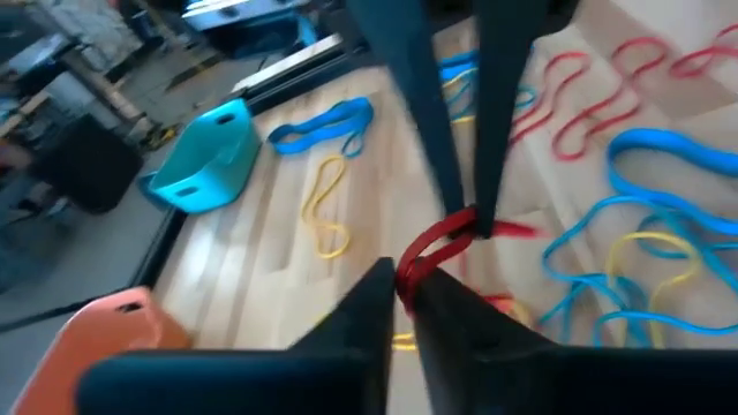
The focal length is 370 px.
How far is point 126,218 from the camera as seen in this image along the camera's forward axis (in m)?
2.784

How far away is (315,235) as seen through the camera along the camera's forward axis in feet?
1.146

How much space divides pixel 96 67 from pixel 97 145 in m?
1.628

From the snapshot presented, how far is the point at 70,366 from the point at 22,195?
3492 millimetres

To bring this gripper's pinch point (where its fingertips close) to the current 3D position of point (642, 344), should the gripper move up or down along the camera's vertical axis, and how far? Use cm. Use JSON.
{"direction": "down", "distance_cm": 4.7}

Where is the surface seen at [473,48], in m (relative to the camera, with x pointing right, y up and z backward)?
(0.024, 0.039, -0.089)

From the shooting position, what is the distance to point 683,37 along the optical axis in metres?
0.301

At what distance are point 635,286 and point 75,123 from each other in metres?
3.726

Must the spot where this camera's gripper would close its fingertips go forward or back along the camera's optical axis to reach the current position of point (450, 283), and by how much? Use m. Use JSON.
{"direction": "back", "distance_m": 0.023}

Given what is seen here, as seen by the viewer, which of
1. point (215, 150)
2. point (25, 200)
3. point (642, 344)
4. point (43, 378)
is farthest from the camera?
point (25, 200)

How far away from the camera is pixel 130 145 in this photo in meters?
3.381

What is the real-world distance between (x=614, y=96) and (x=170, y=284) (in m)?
0.460

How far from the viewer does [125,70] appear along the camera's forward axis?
453.6cm

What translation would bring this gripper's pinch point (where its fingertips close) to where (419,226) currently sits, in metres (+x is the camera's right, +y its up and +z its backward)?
(0.028, 0.006, -0.191)

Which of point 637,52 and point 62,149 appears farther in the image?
point 62,149

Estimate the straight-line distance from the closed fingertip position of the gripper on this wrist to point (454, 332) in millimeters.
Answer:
44

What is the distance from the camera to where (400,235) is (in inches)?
11.93

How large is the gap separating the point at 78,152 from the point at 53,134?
325 mm

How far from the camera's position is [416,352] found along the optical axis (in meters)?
0.235

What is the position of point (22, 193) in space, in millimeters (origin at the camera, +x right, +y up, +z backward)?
(-2672, 136, -2831)

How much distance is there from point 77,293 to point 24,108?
1688 mm

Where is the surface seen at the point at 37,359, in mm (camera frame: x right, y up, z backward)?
(-1875, -833, -2079)

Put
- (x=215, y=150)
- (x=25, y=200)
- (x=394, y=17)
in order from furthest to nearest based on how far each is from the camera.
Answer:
(x=25, y=200) > (x=215, y=150) > (x=394, y=17)

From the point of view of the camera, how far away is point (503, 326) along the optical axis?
0.066 metres

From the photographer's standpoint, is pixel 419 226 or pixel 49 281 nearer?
pixel 419 226

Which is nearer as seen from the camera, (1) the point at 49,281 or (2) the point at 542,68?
(2) the point at 542,68

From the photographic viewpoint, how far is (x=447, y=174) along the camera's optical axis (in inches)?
3.59
